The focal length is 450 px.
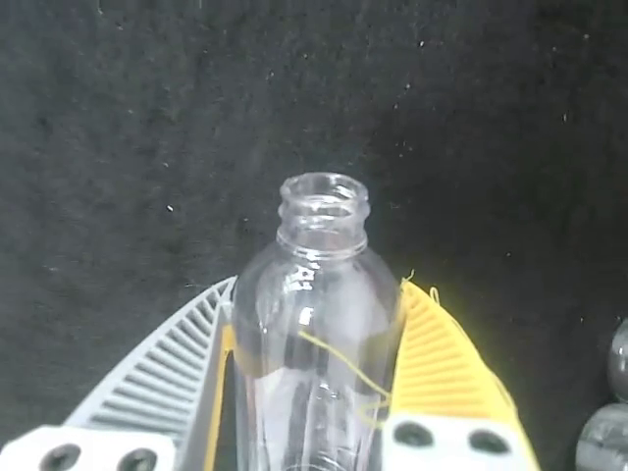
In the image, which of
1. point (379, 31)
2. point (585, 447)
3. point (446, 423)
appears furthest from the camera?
point (585, 447)

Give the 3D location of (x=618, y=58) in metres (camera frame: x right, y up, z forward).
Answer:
(0.095, 0.052, 0.134)

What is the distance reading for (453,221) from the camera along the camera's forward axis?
149mm

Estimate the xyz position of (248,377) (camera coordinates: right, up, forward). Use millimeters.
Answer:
(-13, -36, 109)

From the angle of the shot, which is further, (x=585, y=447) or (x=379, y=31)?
(x=585, y=447)

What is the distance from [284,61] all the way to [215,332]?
0.082 metres

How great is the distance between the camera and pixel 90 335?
162 mm

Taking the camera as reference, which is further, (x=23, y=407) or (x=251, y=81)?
(x=23, y=407)

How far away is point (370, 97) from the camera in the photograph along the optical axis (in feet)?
0.451

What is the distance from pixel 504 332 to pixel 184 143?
5.08 inches

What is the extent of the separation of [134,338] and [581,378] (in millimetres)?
166

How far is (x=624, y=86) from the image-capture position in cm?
13.6

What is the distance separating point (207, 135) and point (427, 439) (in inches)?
4.14

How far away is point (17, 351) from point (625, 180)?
8.64 inches

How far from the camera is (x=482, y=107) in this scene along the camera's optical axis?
13.8cm

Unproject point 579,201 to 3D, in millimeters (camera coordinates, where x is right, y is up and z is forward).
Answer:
(91, 9, 147)

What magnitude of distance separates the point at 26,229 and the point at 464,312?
0.154m

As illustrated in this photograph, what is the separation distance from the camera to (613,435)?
0.161 m

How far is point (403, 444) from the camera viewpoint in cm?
7.5

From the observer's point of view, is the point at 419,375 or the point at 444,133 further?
the point at 444,133

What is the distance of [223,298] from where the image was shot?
0.379 feet

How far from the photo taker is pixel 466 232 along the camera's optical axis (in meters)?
0.150

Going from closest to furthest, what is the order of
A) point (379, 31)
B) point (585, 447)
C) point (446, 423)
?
point (446, 423), point (379, 31), point (585, 447)
